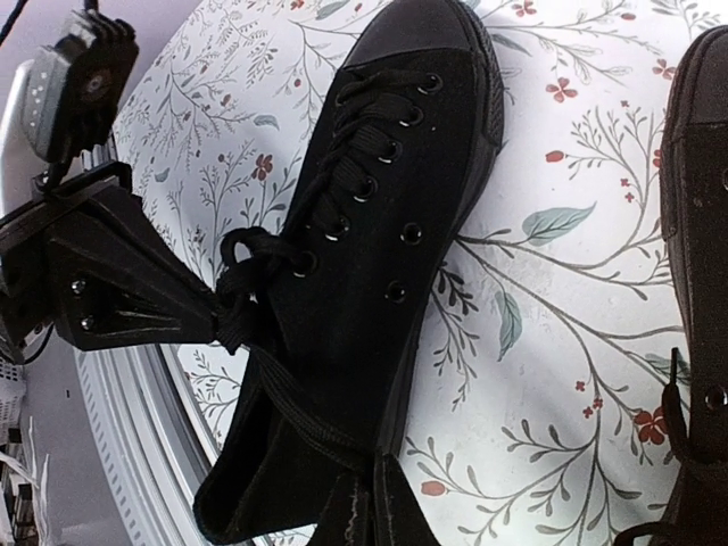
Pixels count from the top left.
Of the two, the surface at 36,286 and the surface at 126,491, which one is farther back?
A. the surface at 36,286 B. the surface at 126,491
B
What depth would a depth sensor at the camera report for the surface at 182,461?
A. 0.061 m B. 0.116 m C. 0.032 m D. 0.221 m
D
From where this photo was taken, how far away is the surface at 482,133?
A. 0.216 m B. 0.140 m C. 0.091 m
B
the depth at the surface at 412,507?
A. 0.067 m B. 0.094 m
A
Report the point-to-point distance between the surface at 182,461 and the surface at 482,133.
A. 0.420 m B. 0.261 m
B
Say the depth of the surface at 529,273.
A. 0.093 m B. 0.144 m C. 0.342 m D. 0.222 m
B
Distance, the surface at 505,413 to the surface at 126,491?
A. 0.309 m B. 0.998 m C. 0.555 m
A
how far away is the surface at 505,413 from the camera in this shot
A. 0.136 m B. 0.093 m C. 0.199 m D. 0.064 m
A
